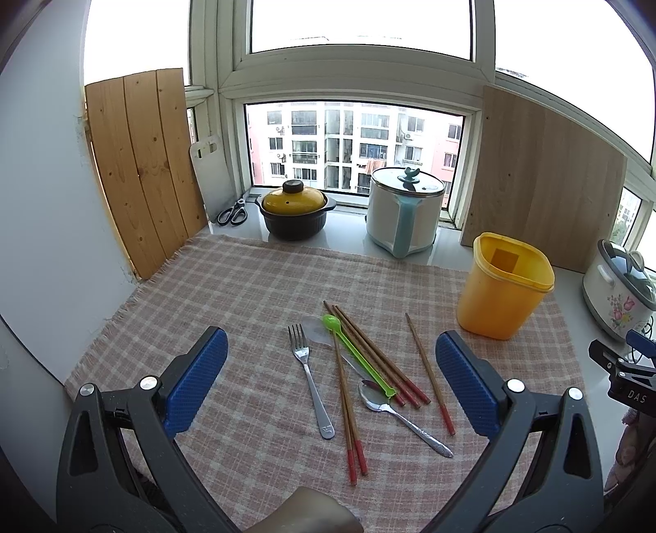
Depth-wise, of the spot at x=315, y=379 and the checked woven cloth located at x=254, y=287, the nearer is the spot at x=315, y=379.
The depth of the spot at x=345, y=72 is 19.0 in.
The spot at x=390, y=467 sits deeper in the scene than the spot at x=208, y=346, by 4.9 in.
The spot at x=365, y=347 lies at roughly 14.1 in from the camera.
